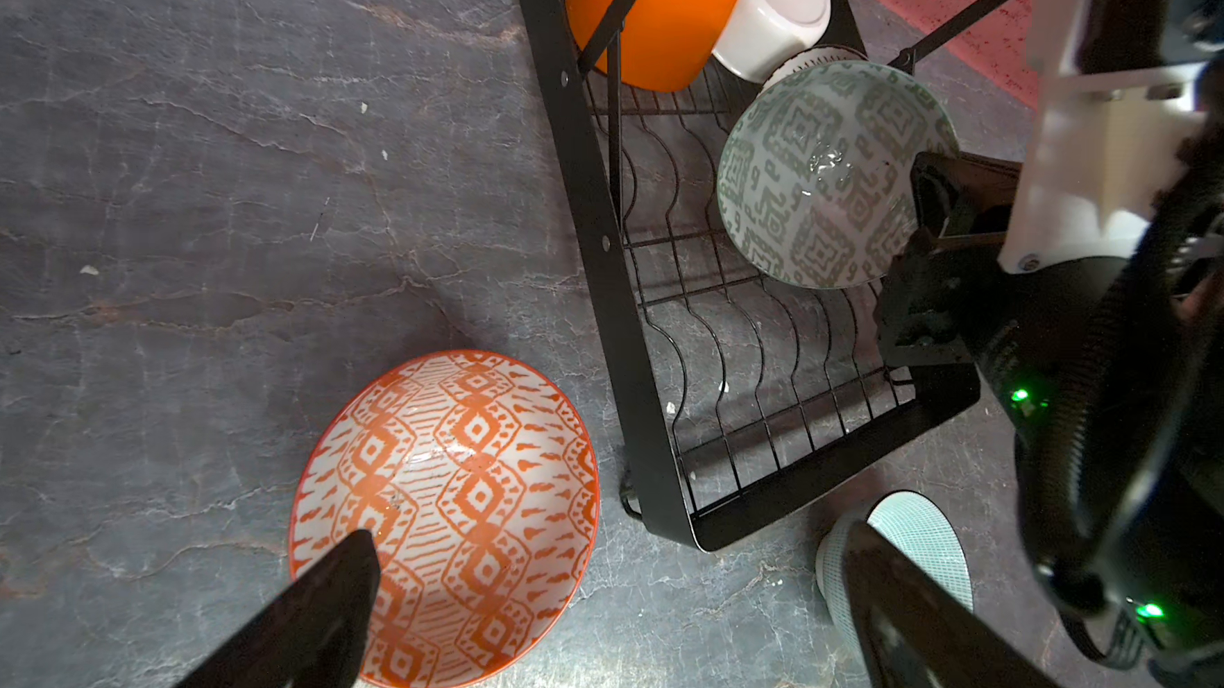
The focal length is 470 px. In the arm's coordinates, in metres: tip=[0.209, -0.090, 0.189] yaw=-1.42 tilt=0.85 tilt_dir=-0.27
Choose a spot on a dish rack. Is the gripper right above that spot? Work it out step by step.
Dish rack: pixel (583, 174)
Going straight down, the gripper lands at: (471, 484)
Gap right in the image ≈ 0.047 m
Gap up in the image ≈ 0.156 m
Image right, in the arm's axes = (cos(yaw), sin(yaw)) = (cos(-1.42), sin(-1.42)) = (0.150, -0.989)
Image up, in the arm's axes = (-sin(yaw), cos(yaw)) = (0.989, 0.150)
Move = gap right · image right + gap up · image up = 0.047 · (0.150, -0.989) + 0.156 · (0.989, 0.150) = (0.161, -0.023) m
Target = tip + move = (0.209, -0.090) + (0.161, -0.023) = (0.370, -0.113) m
Distance to move = √(0.161² + (-0.023)²) = 0.163 m
Lined up (within 0.02 m)? 0.163 ≥ 0.02, so no
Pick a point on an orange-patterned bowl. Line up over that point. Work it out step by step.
Orange-patterned bowl: pixel (446, 521)
Going straight down, the gripper lands at: (471, 484)
Gap right in the image ≈ -0.009 m
Gap up in the image ≈ -0.015 m
Image right, in the arm's axes = (cos(yaw), sin(yaw)) = (cos(-1.42), sin(-1.42)) = (0.150, -0.989)
Image up, in the arm's axes = (-sin(yaw), cos(yaw)) = (0.989, 0.150)
Move = gap right · image right + gap up · image up = -0.009 · (0.150, -0.989) + (-0.015) · (0.989, 0.150) = (-0.016, 0.007) m
Target = tip + move = (0.209, -0.090) + (-0.016, 0.007) = (0.193, -0.083) m
Distance to move = √((-0.016)² + 0.007²) = 0.017 m
Already lined up (within 0.02 m)? 0.017 < 0.02, so yes
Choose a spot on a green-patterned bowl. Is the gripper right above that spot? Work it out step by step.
Green-patterned bowl: pixel (814, 174)
Going straight down, the gripper lands at: (471, 484)
Gap right in the image ≈ 0.187 m
Gap up in the image ≈ 0.168 m
Image right, in the arm's axes = (cos(yaw), sin(yaw)) = (cos(-1.42), sin(-1.42)) = (0.150, -0.989)
Image up, in the arm's axes = (-sin(yaw), cos(yaw)) = (0.989, 0.150)
Move = gap right · image right + gap up · image up = 0.187 · (0.150, -0.989) + 0.168 · (0.989, 0.150) = (0.194, -0.160) m
Target = tip + move = (0.209, -0.090) + (0.194, -0.160) = (0.403, -0.250) m
Distance to move = √(0.194² + (-0.160)²) = 0.251 m
Lined up (within 0.02 m)? 0.251 ≥ 0.02, so no
